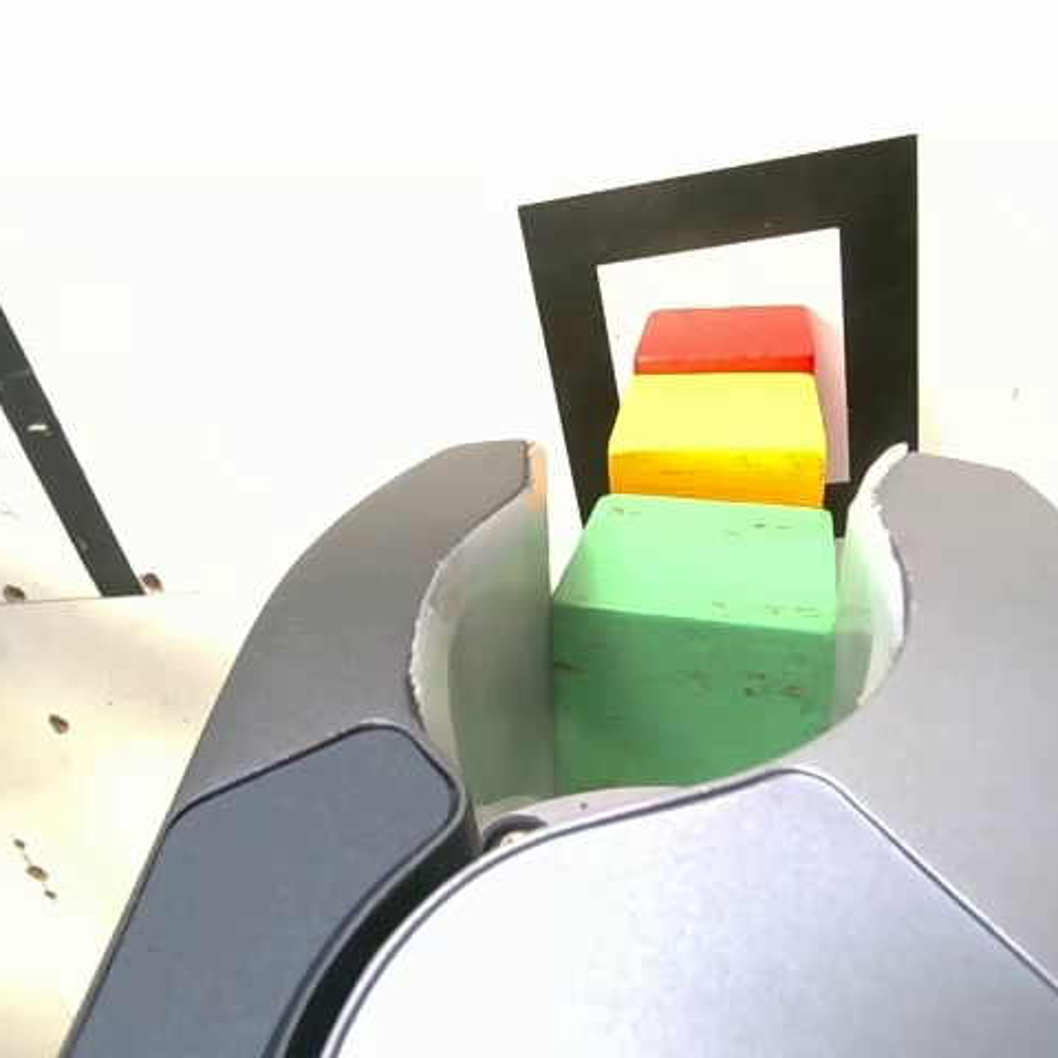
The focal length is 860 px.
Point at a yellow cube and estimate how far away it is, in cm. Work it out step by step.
Position in the image: (741, 439)
Endpoints: (611, 439), (825, 439)
Span in the image = 825 − 611 = 214 px
Real span ≈ 4.0 cm
Depth = focal length × real span / span in the image = 860 × 4.0 / 214 = 16.1 cm
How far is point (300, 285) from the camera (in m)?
0.247
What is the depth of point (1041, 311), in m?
0.213
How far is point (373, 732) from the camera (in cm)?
7.3
